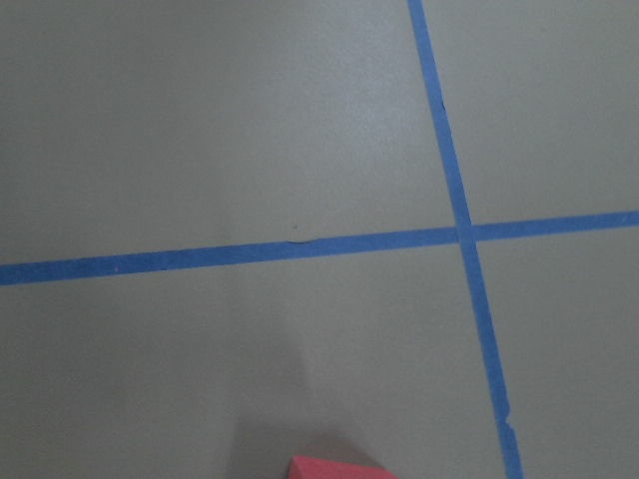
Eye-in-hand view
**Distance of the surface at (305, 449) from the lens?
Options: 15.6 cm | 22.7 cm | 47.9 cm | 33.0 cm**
22.7 cm

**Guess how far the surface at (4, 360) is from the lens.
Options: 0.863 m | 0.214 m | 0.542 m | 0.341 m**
0.214 m

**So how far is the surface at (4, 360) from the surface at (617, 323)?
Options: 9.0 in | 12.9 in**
12.9 in

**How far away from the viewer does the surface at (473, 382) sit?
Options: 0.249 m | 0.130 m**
0.249 m

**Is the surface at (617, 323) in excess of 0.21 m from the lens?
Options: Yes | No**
Yes

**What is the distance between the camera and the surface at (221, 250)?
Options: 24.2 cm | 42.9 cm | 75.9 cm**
24.2 cm

